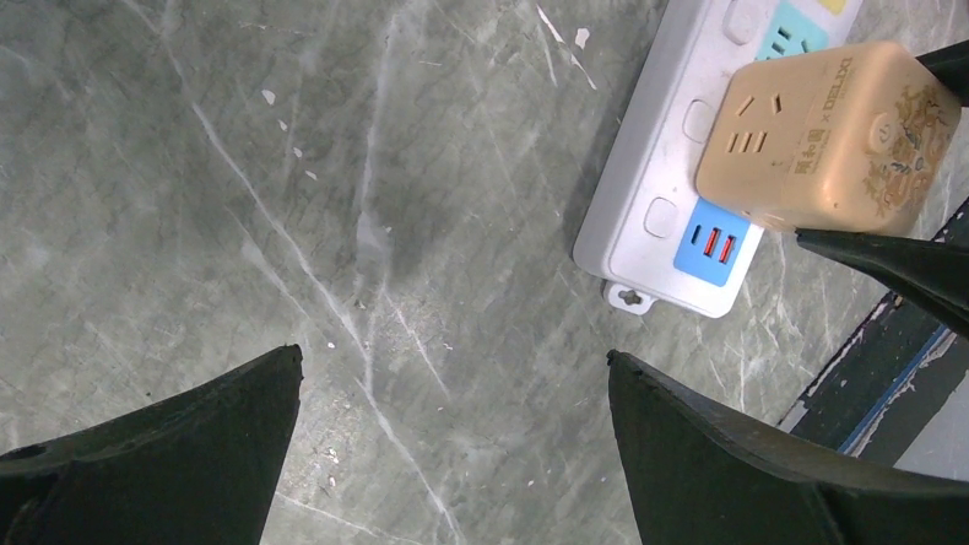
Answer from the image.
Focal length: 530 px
If x-coordinates increased from the right edge toward the left edge, would the plug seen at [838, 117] have a lower x-coordinate than the white power strip?
yes
After a left-right flip of the picture, where would the white power strip sit relative to the plug: left or right?
right
